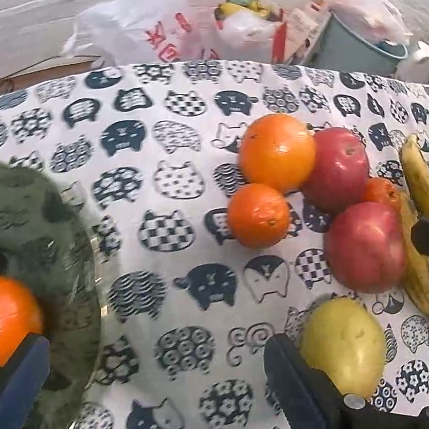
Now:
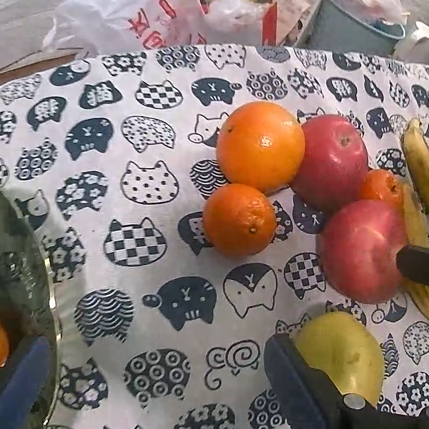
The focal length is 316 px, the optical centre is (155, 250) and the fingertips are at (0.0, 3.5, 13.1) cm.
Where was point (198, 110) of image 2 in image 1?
[220, 119]
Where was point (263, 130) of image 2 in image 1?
[281, 138]
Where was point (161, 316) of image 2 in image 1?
[190, 297]
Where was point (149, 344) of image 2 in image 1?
[178, 322]
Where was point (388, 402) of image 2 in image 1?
[388, 385]
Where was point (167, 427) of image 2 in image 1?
[193, 399]
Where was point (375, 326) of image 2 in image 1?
[375, 316]
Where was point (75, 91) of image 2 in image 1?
[109, 94]
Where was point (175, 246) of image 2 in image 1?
[201, 236]
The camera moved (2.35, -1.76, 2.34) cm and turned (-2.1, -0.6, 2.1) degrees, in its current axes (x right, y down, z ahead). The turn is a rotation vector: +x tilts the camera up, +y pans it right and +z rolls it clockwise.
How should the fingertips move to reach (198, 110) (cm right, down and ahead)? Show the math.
Match in image 1: (220, 119)
Lens distortion: too large to triangulate
Depth by eye ≈ 25.4 cm
Right of the camera ≈ 3.7 cm
Down from the camera ≈ -12.2 cm
Offset = (right, down, depth) - fingertips = (3.7, -12.2, 25.4) - (0.0, 3.5, 13.1) = (3.7, -15.7, 12.3) cm
Would closing now pinch that exact spot? no
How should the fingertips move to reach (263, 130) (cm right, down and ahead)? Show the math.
Match in image 1: (281, 138)
Lens distortion: too large to triangulate
Depth by eye ≈ 18.6 cm
Right of the camera ≈ 7.0 cm
Down from the camera ≈ -7.8 cm
Offset = (right, down, depth) - fingertips = (7.0, -7.8, 18.6) - (0.0, 3.5, 13.1) = (7.0, -11.3, 5.5) cm
Would closing now pinch that exact spot? no
